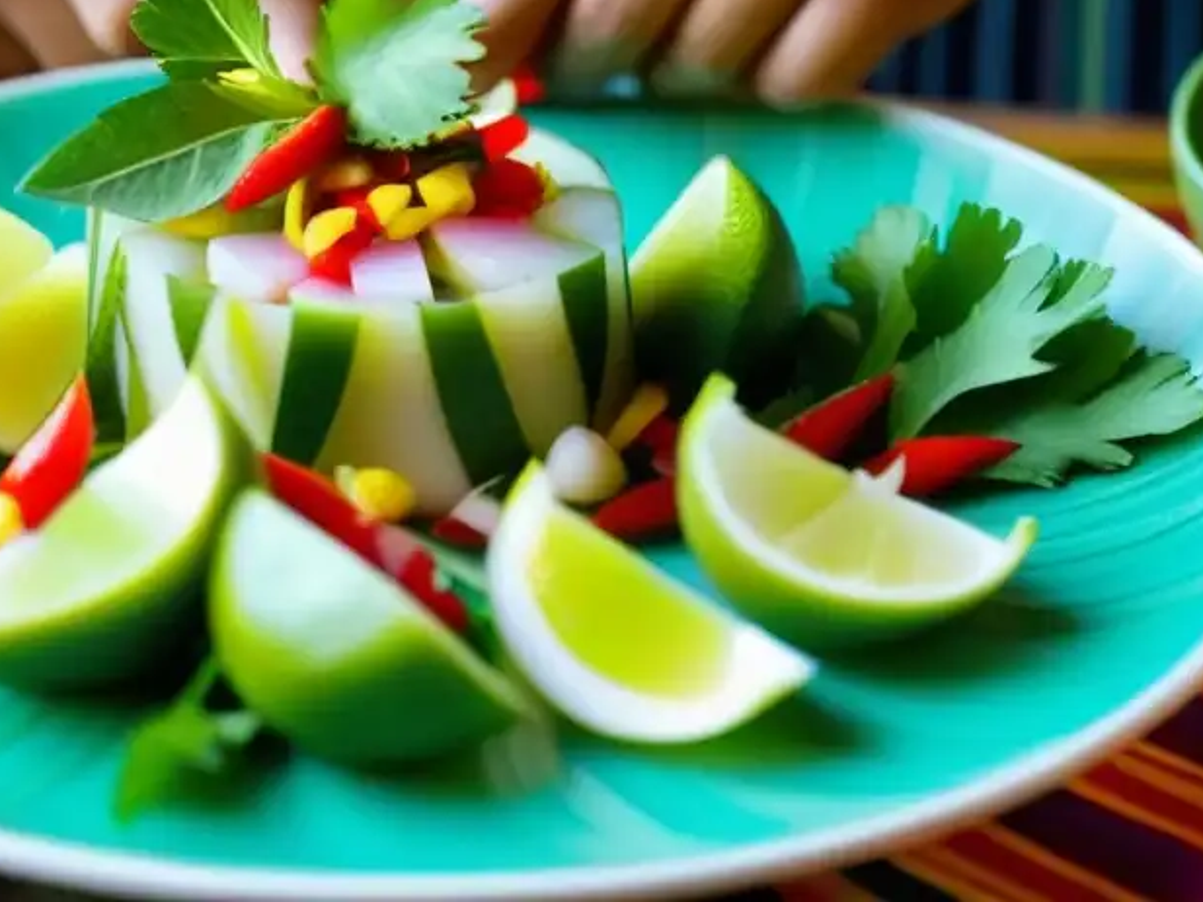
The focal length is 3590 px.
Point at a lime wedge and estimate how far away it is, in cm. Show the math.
Pixel: (823, 538)
Opposite edges: (679, 474), (977, 601)
Size in pixels = sqrt((977 - 679)**2 + (601 - 474)**2) = 324 px
Actual size ~ 4.2 cm
Distance = focal length * actual size / size in pixels = 3590 * 4.2 / 324 = 46.5 cm
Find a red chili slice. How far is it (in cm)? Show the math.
Pixel: (367, 538)
Opposite edges: (264, 458), (468, 618)
Size in pixels = sqrt((468 - 264)**2 + (618 - 458)**2) = 259 px
Actual size ~ 3.4 cm
Distance = focal length * actual size / size in pixels = 3590 * 3.4 / 259 = 47.1 cm
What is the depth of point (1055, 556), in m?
0.478
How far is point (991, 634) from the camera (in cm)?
46.3
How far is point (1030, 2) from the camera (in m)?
0.750
